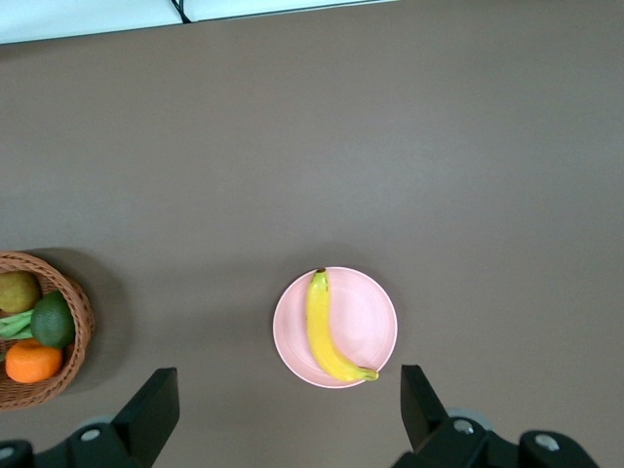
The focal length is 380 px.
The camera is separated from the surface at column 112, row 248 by 0.625 metres.
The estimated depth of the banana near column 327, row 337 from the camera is 0.600 metres.
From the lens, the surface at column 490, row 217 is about 0.606 metres away.
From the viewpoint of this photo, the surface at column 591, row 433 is 0.623 metres away.
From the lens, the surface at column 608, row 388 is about 0.618 metres away.
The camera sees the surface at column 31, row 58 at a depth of 0.611 metres.
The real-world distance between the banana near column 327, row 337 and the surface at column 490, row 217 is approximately 0.326 metres.
